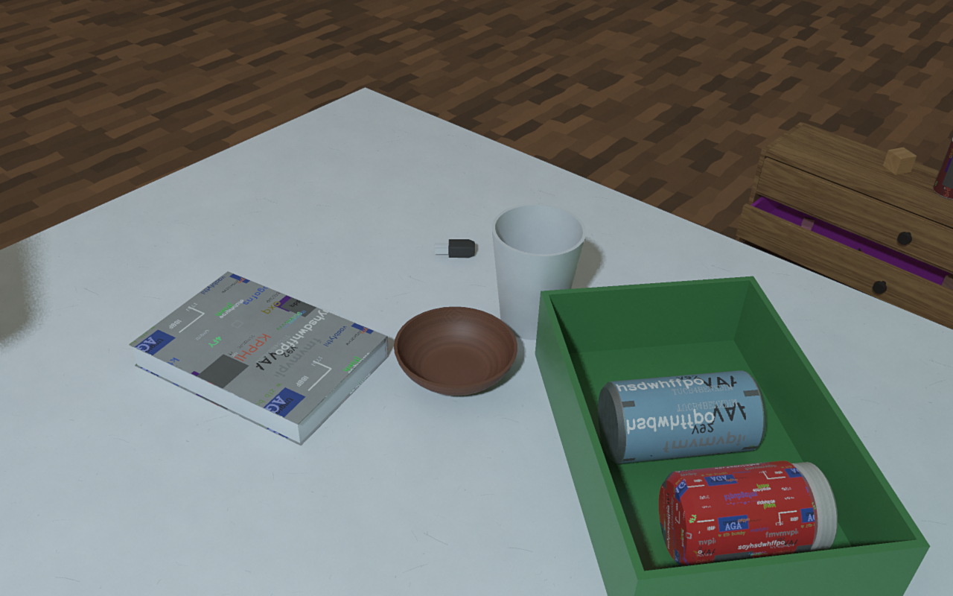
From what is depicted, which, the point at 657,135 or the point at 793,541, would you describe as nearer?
the point at 793,541

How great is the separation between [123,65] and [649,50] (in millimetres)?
2085

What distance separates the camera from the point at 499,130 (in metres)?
3.090

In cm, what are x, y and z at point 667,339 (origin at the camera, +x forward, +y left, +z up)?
(84.8, -18.1, -3.9)

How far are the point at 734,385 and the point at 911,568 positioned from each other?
0.181m

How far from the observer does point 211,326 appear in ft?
2.692

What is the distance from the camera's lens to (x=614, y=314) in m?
0.818

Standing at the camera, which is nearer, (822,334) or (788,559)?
(788,559)

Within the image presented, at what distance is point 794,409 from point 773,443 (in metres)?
0.034

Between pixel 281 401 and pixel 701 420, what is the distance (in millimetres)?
343

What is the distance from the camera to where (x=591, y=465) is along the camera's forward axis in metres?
0.659

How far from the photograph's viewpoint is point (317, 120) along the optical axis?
3.947ft

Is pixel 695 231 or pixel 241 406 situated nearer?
pixel 241 406

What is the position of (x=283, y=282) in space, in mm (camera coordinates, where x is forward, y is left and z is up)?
(918, 198, 16)

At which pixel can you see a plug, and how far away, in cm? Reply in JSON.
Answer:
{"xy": [456, 248], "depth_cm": 95.2}

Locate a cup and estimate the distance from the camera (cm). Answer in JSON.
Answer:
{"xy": [531, 268], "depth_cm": 79.3}

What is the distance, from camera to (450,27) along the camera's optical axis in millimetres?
3821

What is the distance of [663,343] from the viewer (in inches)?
33.46

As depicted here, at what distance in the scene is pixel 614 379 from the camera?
2.668 ft
